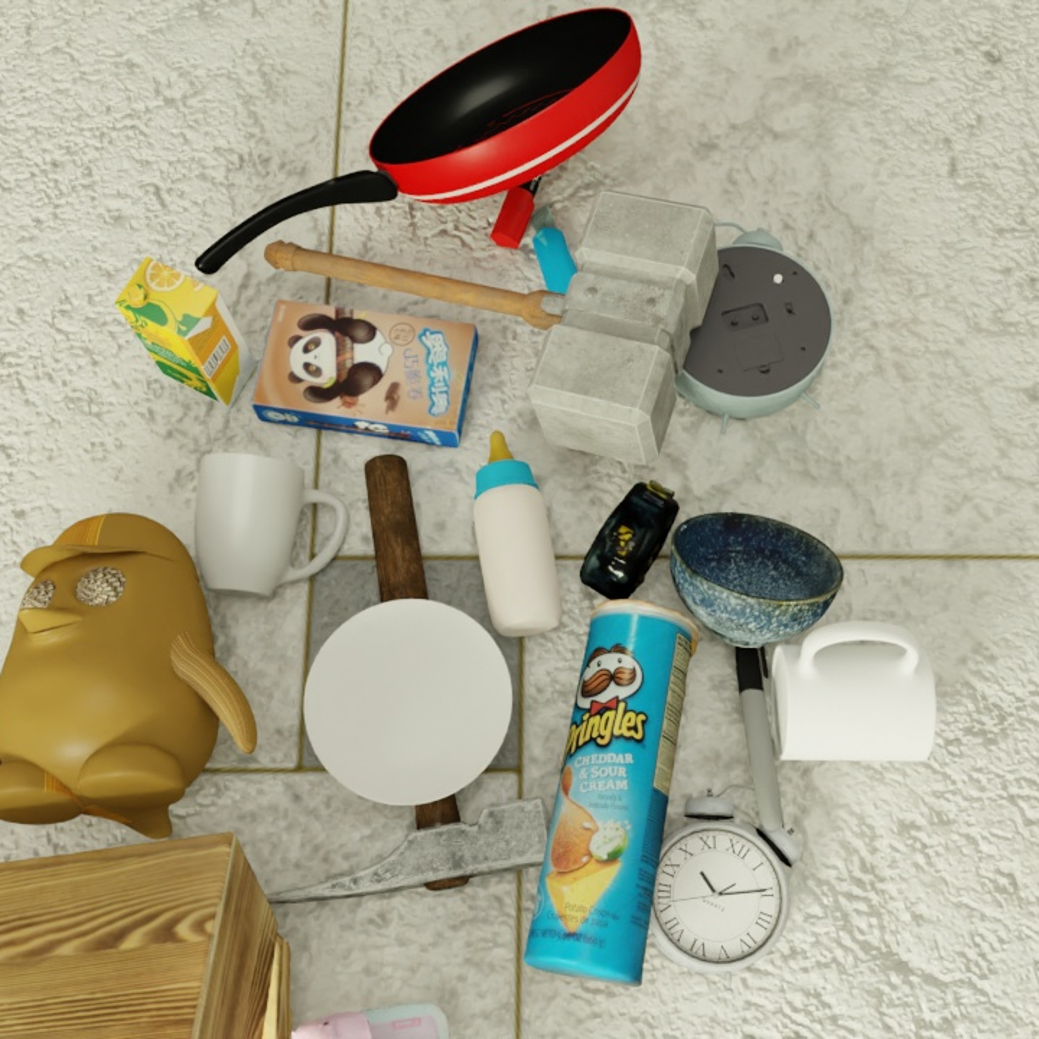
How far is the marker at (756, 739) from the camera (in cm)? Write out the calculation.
Opposite edges: (747, 648), (771, 831)
True size parallel to the image plane: about 12.1 cm
Apparent size = sqrt((771 - 747)^2 + (831 - 648)^2) = 185 px
Focal length: about 1320 px
Depth = focal length * true size / apparent size = 1320 * 12.1 / 185 = 86.3 cm
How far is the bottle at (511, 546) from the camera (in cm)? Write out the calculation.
Opposite edges: (498, 431), (528, 636)
True size parallel to the image plane: about 14.2 cm
Apparent size = sqrt((528 - 498)^2 + (636 - 431)^2) = 207 px
Depth = focal length * true size / apparent size = 1320 * 14.2 / 207 = 90.6 cm
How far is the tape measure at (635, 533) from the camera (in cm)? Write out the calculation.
Opposite edges: (662, 486), (599, 594)
True size parallel to the image plane: about 8.4 cm
Apparent size = sqrt((662 - 599)^2 + (594 - 486)^2) = 125 px
Depth = focal length * true size / apparent size = 1320 * 8.4 / 125 = 88.7 cm
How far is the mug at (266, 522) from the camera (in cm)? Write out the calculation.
Opposite edges: (194, 524), (347, 524)
True size parallel to the image plane: about 10.6 cm
Apparent size = 347 - 194 = 153 px
Depth = focal length * true size / apparent size = 1320 * 10.6 / 153 = 91.5 cm
